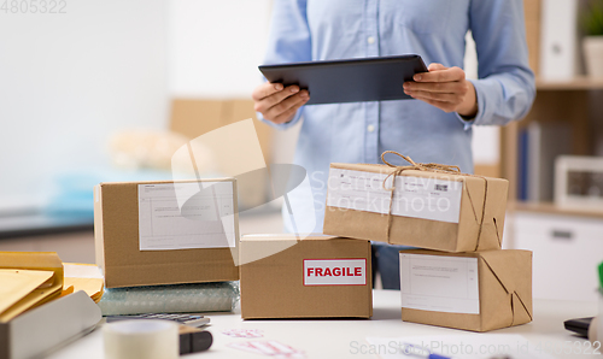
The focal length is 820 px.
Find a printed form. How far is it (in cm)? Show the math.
Position in the image: (403, 195)
Edges: (328, 187), (460, 202)
Span in the image = √((460 − 328)² + (202 − 187)²) = 133 px
True span ≈ 18.2 cm
Depth = focal length × true span ÷ span in the image = 820 × 18.2 ÷ 133 = 112.2 cm
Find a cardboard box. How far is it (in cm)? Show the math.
Position in the image: (415, 207)
Edges: (328, 198), (504, 215)
Span in the image = √((504 − 328)² + (215 − 198)²) = 177 px
True span ≈ 24.3 cm
Depth = focal length × true span ÷ span in the image = 820 × 24.3 ÷ 177 = 112.6 cm
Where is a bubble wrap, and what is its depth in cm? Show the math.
Position in the image: (170, 299)
Edges: (99, 302), (238, 295)
Span in the image = √((238 − 99)² + (302 − 295)²) = 139 px
True span ≈ 20.3 cm
Depth = focal length × true span ÷ span in the image = 820 × 20.3 ÷ 139 = 119.8 cm
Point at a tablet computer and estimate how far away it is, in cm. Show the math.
Position in the image: (349, 78)
Edges: (268, 80), (426, 71)
Span in the image = √((426 − 268)² + (80 − 71)²) = 158 px
True span ≈ 23.8 cm
Depth = focal length × true span ÷ span in the image = 820 × 23.8 ÷ 158 = 123.5 cm
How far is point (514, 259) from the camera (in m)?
1.154
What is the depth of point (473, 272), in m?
1.121
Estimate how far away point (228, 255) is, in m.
1.208
